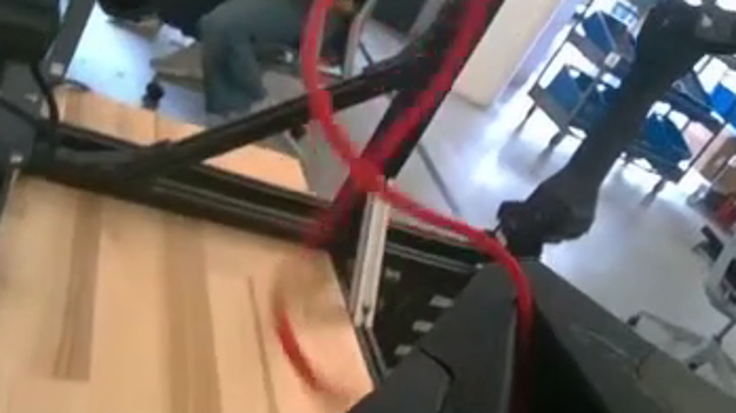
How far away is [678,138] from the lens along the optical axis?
4.895m

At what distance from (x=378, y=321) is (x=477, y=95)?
402.9cm

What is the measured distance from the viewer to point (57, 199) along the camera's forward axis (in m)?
0.614

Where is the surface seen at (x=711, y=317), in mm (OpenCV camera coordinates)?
(1771, 576, 3349)

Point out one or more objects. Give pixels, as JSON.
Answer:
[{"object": "red rubber band", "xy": [330, 41]}]

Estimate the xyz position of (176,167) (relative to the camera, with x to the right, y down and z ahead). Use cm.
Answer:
(-17.7, -3.7, 66.5)

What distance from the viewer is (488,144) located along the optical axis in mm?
4171

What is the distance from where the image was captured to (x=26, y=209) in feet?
1.916

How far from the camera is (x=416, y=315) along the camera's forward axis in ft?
2.701

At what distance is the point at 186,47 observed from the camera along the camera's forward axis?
8.937 ft

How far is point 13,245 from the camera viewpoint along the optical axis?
54.8 centimetres

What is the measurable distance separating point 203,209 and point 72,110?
16.8 cm

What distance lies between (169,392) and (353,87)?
12.09 inches

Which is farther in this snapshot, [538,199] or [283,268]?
[538,199]

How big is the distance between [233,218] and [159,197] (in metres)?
0.073

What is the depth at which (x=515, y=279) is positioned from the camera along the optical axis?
0.322ft

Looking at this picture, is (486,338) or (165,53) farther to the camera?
(165,53)
